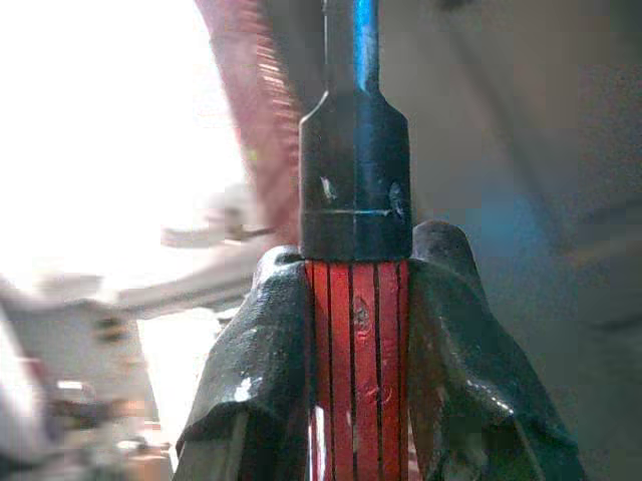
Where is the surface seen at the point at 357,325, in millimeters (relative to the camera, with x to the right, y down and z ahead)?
(6, 16, 78)

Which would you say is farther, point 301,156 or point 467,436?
point 301,156

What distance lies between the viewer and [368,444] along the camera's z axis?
8.1cm

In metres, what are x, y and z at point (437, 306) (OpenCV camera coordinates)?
(0.019, 0.011, 0.069)

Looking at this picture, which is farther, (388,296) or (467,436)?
(388,296)

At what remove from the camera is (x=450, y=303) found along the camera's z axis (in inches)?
2.71

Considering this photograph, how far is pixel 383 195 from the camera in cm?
7.6

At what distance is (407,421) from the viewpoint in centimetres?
8.1

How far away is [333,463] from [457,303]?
0.144ft

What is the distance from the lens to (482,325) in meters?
0.07

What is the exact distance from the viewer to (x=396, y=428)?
0.08 m

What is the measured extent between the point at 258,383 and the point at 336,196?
3.6 centimetres

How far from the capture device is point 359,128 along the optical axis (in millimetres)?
74

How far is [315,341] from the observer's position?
3.24 inches

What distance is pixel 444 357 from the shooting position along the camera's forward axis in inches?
2.43

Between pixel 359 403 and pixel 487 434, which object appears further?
pixel 359 403

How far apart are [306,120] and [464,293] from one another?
4.5 centimetres

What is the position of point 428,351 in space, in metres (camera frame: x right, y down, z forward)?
(0.018, 0.018, 0.068)

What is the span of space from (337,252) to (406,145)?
0.083 ft

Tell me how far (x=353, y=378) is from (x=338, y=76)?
5.7 cm
